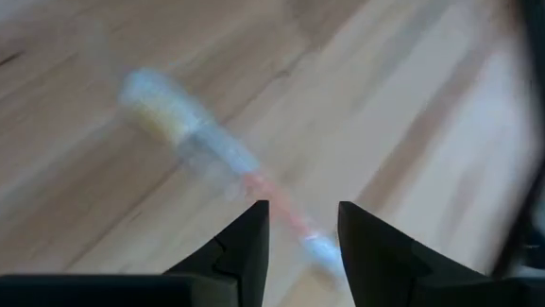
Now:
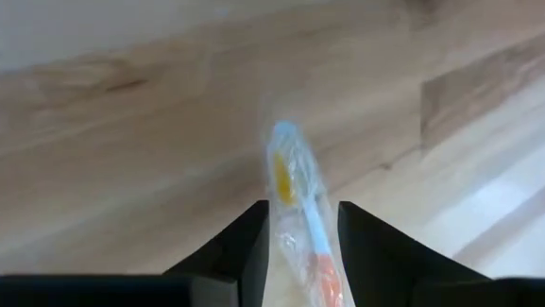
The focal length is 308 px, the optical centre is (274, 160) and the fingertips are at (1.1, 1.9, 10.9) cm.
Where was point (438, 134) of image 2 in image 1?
[325, 32]
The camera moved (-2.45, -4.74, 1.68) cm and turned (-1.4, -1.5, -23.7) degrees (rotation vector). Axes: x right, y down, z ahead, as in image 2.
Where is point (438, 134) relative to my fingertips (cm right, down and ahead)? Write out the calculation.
Match in image 1: (325, 32)
Lens distortion: small
With the camera's turn undone = (325, 32) rotated by (1.4, 1.5, 23.7) degrees = (383, 56)
Parallax in y = 56 - 134 = -78 px
Pixels from centre = 56 - 160 = -104 px
Depth = (focal length * move down - pixels from centre * move ahead) / parallax = (308 * (-4.74) - (-104) * 1.68) / (-78) = (-1459.92 - (-174.72)) / (-78) = -1285.2 / (-78) = 16.5 cm
Right of the camera = (x - centre x) * depth / focal length = (438 - 274) * 16.5 / 308 = 8.8 cm
Down from the camera = (y - centre y) * depth / focal length = (134 - 160) * 16.5 / 308 = -1.4 cm
From the fingertips = (right, down, depth) - fingertips = (8.8, -1.4, 16.5) - (1.1, 1.9, 10.9) = (7.7, -3.3, 5.6) cm
Is that point where the fingertips would close? no
